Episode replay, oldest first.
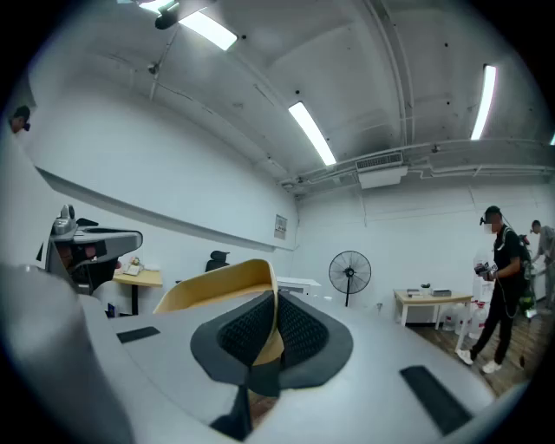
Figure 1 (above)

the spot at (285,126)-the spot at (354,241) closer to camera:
spot at (285,126)
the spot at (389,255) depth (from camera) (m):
2.11
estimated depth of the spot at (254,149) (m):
2.29
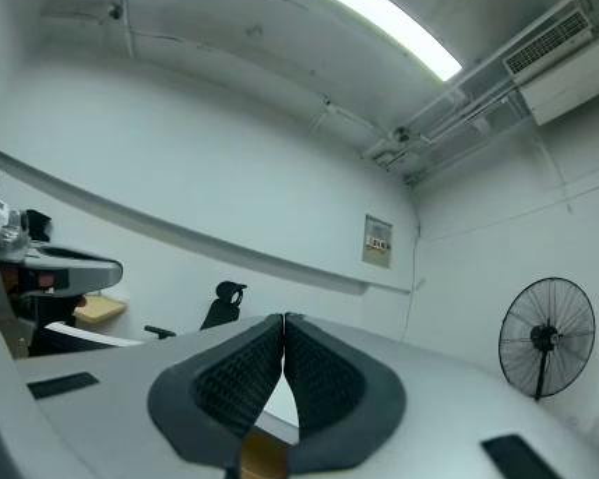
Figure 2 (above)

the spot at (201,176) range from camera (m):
1.67
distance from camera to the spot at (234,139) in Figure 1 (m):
2.06
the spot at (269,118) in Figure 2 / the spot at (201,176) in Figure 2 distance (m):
1.03
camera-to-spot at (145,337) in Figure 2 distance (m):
1.41
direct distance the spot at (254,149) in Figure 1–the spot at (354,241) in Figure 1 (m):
2.85
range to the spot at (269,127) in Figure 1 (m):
2.00
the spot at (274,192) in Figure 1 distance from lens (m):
3.08
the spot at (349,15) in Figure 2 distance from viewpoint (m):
1.12
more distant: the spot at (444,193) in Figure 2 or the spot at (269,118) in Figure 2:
spot at (444,193) in Figure 2
